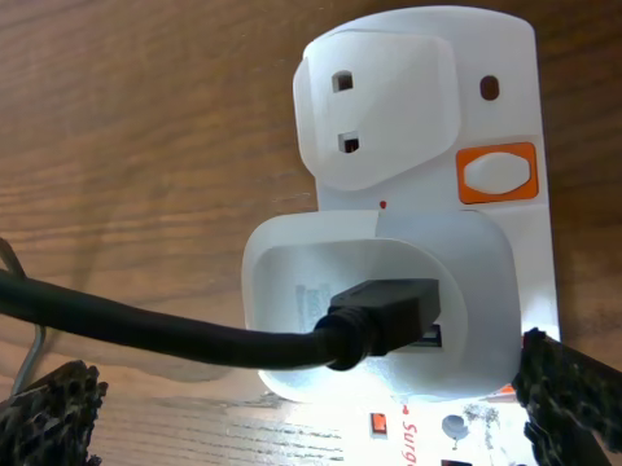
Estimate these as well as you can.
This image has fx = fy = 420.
**Question:** move needed by the fingertips to reach the white adapter at (417, 95), gripper frame
**Answer:** 3.5 centimeters to the right / 5.7 centimeters up / 4.8 centimeters forward

